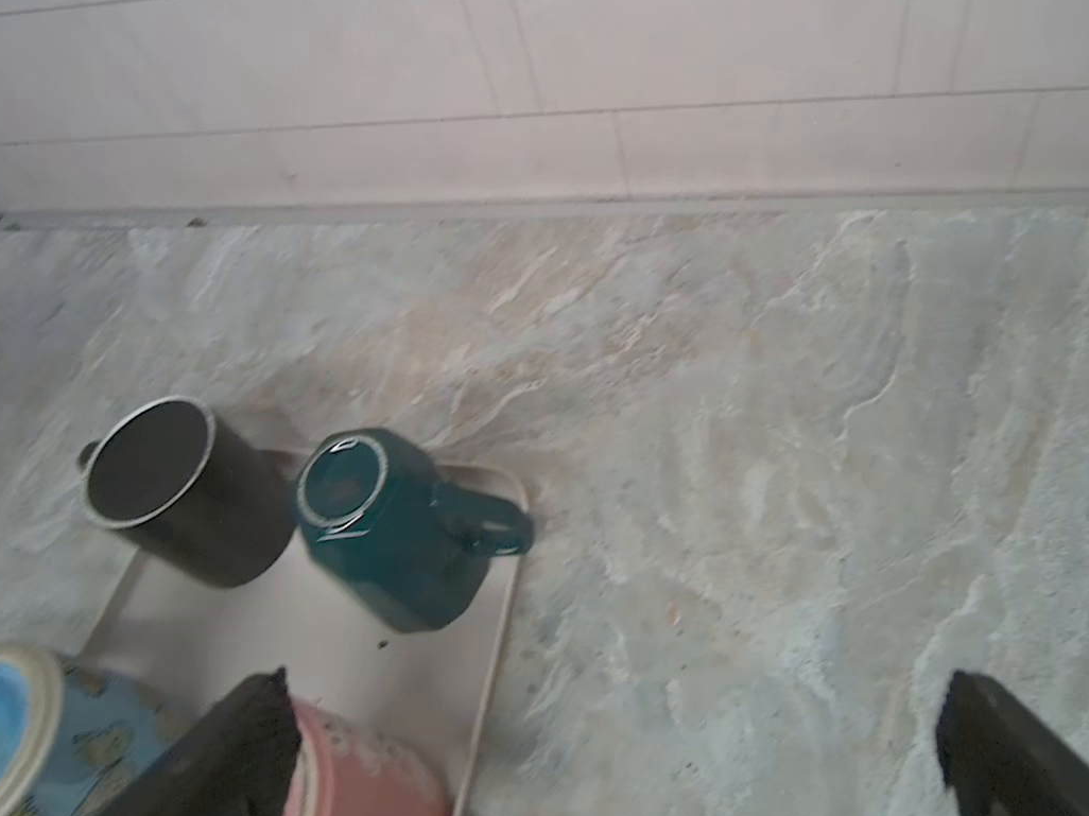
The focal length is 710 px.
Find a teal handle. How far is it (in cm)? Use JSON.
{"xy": [482, 518], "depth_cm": 40.8}
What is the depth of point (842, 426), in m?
0.459
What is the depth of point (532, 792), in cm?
37.2
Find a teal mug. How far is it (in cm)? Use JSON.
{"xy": [404, 536], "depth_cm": 37.1}
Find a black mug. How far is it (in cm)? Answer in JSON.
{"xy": [185, 487], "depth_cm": 40.3}
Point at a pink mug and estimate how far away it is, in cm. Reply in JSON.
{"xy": [368, 805], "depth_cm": 30.2}
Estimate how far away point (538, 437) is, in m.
0.495
